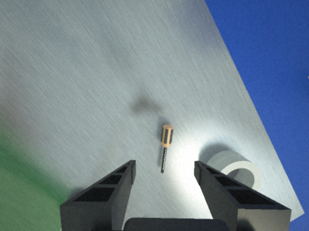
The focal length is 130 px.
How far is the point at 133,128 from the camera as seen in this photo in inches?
11.59

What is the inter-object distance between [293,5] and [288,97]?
25.70 inches

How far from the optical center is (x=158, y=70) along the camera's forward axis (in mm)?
272

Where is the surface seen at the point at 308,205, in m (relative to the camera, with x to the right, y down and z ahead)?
(1.574, 0.925, 1.366)

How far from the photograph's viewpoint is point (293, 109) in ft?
3.639

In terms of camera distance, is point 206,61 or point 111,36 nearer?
point 111,36

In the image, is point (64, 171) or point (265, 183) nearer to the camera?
point (64, 171)

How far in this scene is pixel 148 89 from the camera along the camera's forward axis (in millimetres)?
279

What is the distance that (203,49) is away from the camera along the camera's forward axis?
27.1cm

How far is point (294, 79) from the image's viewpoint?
1.052 metres

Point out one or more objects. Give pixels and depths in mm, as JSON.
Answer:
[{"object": "screwdriver", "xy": [166, 142], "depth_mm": 282}]

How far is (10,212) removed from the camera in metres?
0.310

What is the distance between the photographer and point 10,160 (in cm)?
28.4

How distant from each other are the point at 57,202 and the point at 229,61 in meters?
0.506

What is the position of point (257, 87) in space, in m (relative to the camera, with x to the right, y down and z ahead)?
(0.805, -0.218, 1.038)

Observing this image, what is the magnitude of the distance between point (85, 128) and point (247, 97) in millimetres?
366

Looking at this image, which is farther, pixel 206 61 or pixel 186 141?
pixel 186 141

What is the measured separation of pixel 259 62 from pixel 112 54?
117.3cm
